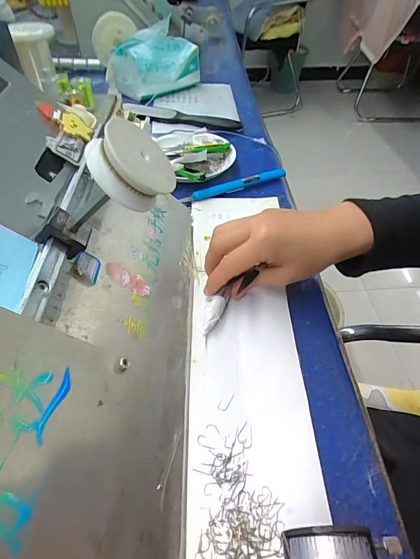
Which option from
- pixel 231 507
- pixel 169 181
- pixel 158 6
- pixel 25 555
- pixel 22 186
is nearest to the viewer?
pixel 25 555

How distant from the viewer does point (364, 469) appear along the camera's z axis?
0.25 metres

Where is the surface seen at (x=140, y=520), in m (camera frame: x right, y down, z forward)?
(-0.040, 0.138, 0.198)

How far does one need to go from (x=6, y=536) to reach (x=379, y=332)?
0.44 m

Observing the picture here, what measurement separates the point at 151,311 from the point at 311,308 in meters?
0.16

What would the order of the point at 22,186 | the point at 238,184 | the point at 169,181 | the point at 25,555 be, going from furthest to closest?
the point at 238,184
the point at 22,186
the point at 169,181
the point at 25,555

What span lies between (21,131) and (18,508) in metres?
0.26

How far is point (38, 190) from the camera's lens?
25.9 centimetres

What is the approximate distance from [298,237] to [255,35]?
2669mm

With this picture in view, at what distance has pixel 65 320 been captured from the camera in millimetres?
224

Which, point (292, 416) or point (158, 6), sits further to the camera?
point (158, 6)

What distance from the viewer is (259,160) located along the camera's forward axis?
53.4 cm

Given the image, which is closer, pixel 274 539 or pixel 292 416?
pixel 274 539

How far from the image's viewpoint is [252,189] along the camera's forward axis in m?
0.47

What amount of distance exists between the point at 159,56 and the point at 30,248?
1.841ft

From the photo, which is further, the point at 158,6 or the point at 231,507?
the point at 158,6

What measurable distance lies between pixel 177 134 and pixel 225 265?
1.121ft

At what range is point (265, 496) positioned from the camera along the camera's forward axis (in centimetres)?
23.5

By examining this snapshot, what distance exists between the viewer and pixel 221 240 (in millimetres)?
318

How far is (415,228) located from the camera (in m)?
0.32

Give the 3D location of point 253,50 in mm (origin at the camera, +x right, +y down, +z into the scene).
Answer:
(311, -1634, 2477)

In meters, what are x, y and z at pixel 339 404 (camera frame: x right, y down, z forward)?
(0.103, 0.100, 0.277)

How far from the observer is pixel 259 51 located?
2.46 meters
